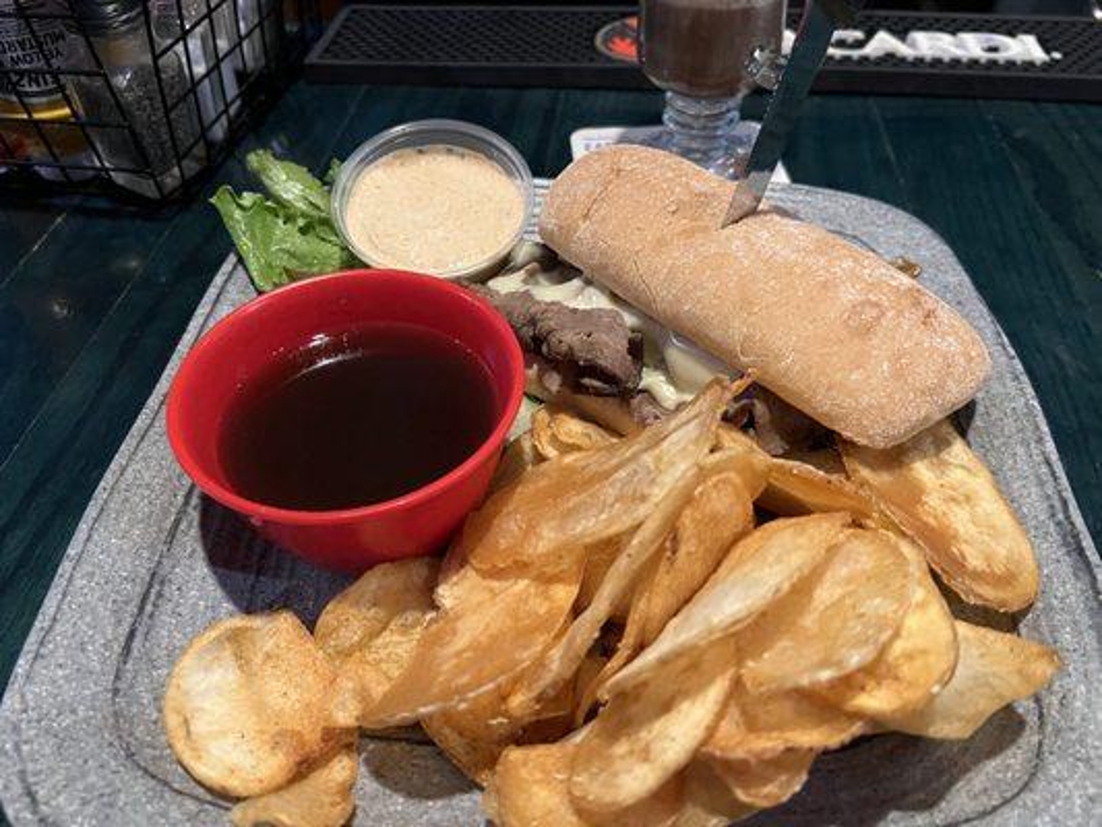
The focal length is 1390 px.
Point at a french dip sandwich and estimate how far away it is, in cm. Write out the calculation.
Location: (724, 309)
Edges: (493, 280), (985, 375)
Span in pixels = √((985 - 493)² + (375 - 280)²) = 501 px
True span ≈ 15.2 cm
Depth = focal length · true span / span in pixels = 1390 · 15.2 / 501 = 42.2 cm
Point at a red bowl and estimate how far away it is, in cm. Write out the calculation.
Location: (292, 333)
Edges: (168, 412), (519, 404)
Span in pixels = √((519 - 168)² + (412 - 404)²) = 351 px
True span ≈ 10.0 cm
Depth = focal length · true span / span in pixels = 1390 · 10.0 / 351 = 39.6 cm
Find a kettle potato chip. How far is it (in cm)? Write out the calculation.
Location: (592, 491)
Edges: (468, 559), (728, 397)
Span in pixels = √((728 - 468)² + (559 - 397)²) = 306 px
True span ≈ 7.8 cm
Depth = focal length · true span / span in pixels = 1390 · 7.8 / 306 = 35.4 cm
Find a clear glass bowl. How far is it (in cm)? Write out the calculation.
Location: (426, 139)
Edges: (340, 172), (532, 187)
Span in pixels = √((532 - 340)² + (187 - 172)²) = 193 px
True span ≈ 7.1 cm
Depth = focal length · true span / span in pixels = 1390 · 7.1 / 193 = 51.1 cm
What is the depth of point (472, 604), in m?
0.355
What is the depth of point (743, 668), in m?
0.324
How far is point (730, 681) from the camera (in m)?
0.323
